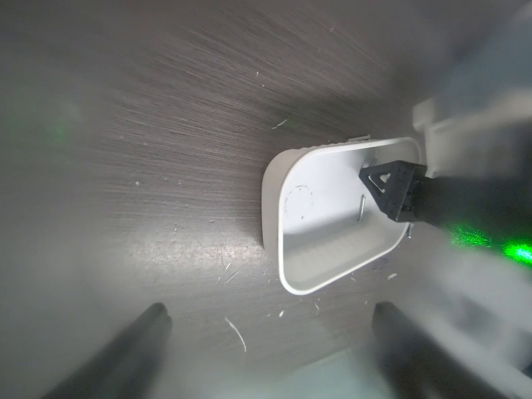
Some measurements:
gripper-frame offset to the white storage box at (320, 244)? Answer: It's 0.083 meters to the right, 0.123 meters down and 0.202 meters forward in the gripper's frame.
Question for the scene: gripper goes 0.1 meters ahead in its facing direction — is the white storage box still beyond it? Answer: yes
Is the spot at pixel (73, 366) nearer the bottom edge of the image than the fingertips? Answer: Yes.
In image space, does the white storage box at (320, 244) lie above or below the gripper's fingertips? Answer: The white storage box at (320, 244) appears above the gripper's fingertips in the photo.
